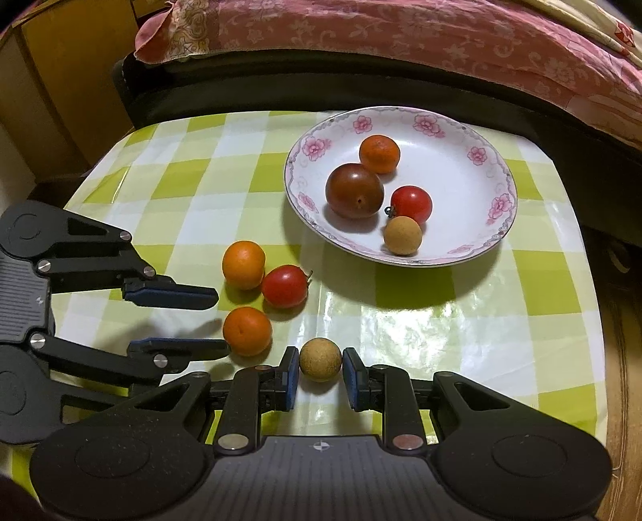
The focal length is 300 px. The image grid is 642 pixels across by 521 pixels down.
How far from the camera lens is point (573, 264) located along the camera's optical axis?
0.18m

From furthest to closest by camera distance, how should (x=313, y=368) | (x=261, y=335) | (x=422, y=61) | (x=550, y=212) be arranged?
(x=422, y=61)
(x=550, y=212)
(x=261, y=335)
(x=313, y=368)

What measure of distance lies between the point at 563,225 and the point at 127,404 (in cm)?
31.6

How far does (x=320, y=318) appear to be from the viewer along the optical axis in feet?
0.63

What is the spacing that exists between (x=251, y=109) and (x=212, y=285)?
24.0cm

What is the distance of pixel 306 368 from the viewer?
0.471ft

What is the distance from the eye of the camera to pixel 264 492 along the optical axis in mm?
39

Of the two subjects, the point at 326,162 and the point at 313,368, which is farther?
the point at 326,162

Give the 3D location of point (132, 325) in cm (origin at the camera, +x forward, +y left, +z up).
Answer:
(19.7, 14.8, -3.3)

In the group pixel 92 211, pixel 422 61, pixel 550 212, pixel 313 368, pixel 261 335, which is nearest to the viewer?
pixel 313 368

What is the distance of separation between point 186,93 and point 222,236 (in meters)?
0.24

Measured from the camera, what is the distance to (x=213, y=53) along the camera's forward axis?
26.7 cm

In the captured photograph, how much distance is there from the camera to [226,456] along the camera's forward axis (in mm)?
49

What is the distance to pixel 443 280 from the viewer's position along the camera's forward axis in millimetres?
195

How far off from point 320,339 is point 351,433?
61 mm

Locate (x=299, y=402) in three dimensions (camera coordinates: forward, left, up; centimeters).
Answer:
(16.6, 1.3, -7.1)

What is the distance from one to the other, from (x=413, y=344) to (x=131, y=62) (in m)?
0.48

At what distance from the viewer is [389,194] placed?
22.8cm

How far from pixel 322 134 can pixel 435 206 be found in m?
0.12

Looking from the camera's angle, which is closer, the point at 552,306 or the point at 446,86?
the point at 552,306

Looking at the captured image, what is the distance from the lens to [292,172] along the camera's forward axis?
21.8 cm

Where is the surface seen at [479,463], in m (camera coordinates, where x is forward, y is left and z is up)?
(0.042, -0.029, -0.034)

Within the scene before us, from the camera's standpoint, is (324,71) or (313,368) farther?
(324,71)
